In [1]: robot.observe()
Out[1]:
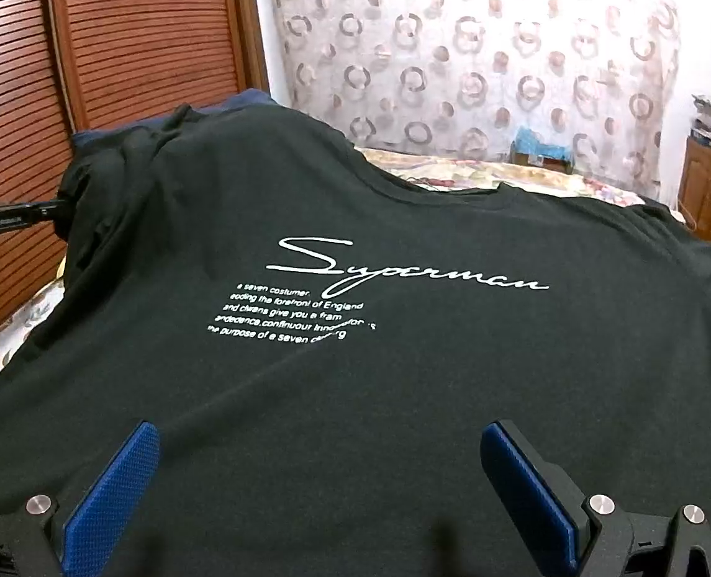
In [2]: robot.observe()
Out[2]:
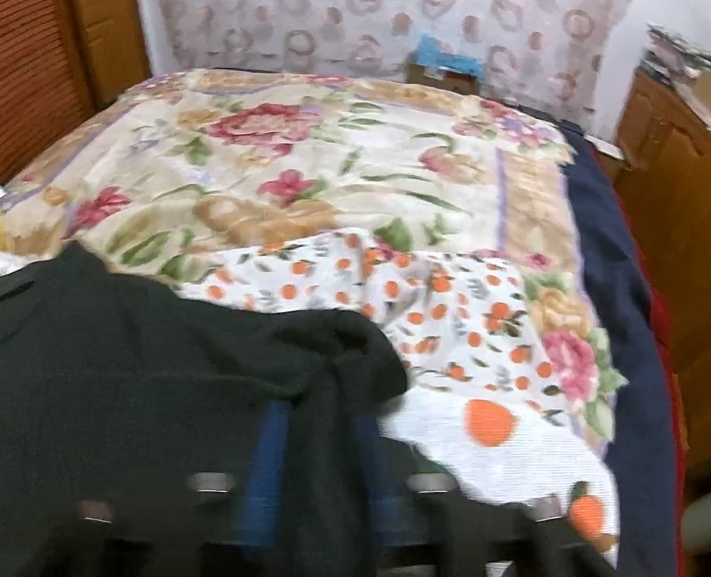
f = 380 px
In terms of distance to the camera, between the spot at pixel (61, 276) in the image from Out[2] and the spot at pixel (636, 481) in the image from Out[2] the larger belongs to the spot at pixel (636, 481) in the image from Out[2].
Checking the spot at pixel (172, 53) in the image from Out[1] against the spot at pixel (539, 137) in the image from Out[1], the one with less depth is the spot at pixel (172, 53) in the image from Out[1].
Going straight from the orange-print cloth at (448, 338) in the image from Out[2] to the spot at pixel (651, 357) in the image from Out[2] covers thirty-five centimetres.
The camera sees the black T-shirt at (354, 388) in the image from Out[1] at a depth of twenty centimetres.
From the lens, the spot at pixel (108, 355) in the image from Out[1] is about twenty-three centimetres away.
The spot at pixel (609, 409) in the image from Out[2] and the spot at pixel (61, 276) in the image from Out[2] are fifty-seven centimetres apart.
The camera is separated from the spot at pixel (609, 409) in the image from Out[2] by forty-one centimetres.
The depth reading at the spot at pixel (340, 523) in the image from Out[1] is fourteen centimetres.
